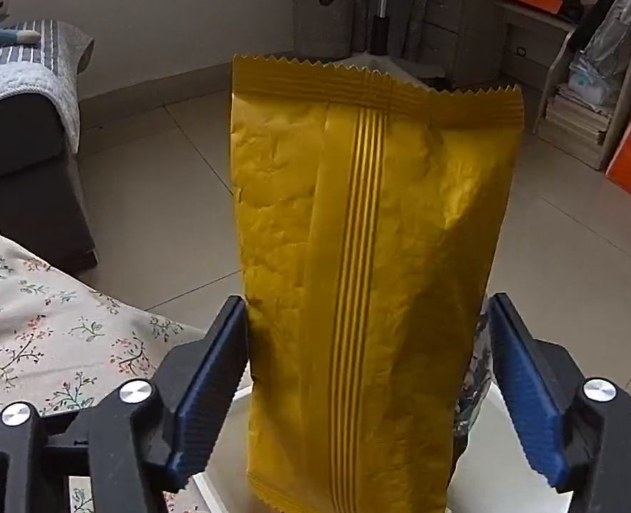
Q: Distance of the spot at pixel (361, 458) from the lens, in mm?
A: 103 millimetres.
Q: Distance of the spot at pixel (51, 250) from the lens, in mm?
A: 677 millimetres.
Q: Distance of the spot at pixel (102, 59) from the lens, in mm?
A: 1058 millimetres.
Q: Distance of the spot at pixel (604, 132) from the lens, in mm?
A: 966 millimetres.
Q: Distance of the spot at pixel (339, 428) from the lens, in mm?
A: 103 millimetres.
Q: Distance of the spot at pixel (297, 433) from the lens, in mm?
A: 110 millimetres.
